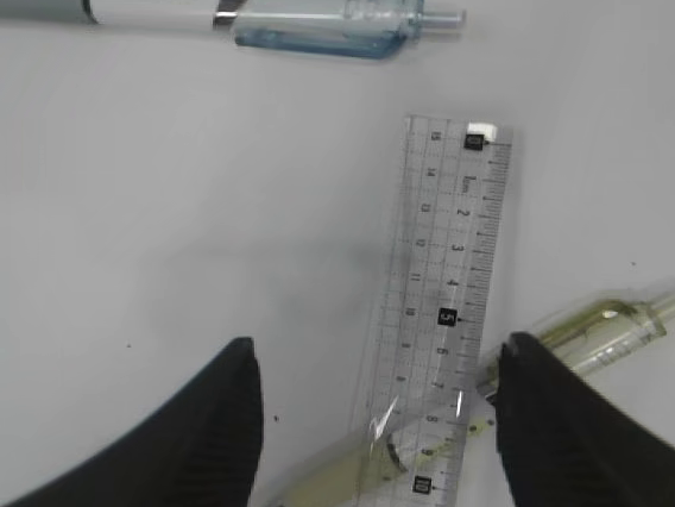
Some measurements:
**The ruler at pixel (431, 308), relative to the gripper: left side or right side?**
right

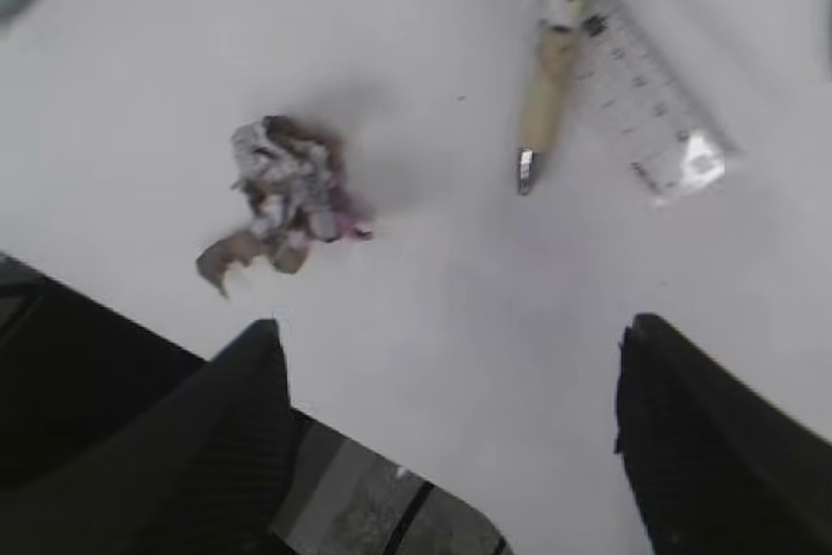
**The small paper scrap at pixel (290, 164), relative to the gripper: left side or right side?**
left

